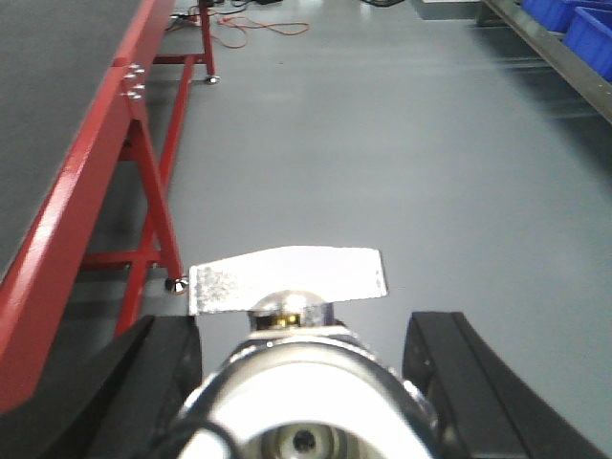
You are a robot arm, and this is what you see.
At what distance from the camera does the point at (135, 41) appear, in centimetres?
104.8 centimetres

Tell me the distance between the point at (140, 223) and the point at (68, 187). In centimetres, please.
98.5 centimetres

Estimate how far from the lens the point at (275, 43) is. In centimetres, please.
262.4 centimetres

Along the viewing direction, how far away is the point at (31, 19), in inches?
42.9 inches

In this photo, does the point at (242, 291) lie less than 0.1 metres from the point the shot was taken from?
No

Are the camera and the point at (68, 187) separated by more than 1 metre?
No

